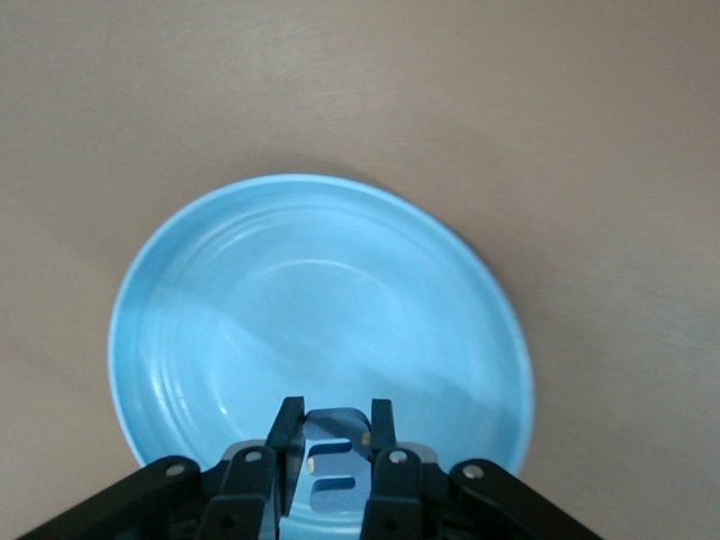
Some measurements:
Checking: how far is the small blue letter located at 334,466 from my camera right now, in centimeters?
It's about 14.2 centimeters away.
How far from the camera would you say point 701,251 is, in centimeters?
The depth is 18.2 centimeters.
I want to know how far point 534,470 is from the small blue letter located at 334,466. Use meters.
Best guess: 0.125 meters.
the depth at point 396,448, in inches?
It's 4.8 inches away.
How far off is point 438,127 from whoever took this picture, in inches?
Looks like 7.4 inches.
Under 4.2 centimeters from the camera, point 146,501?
No.
